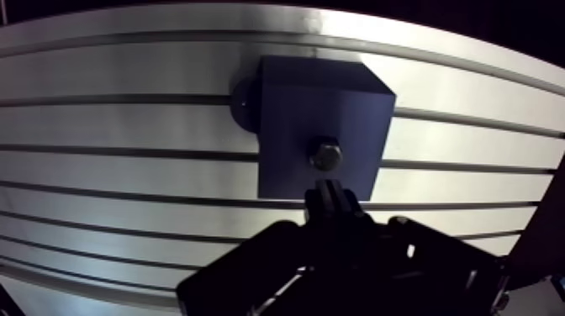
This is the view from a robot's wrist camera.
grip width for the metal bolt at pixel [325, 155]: 1.8 centimetres
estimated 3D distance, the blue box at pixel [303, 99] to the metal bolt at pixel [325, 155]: 3.3 centimetres
